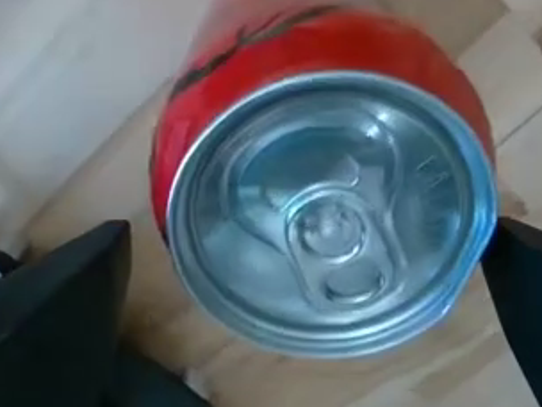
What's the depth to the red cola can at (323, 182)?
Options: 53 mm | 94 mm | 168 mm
94 mm
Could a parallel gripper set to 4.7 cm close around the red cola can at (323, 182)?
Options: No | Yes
No
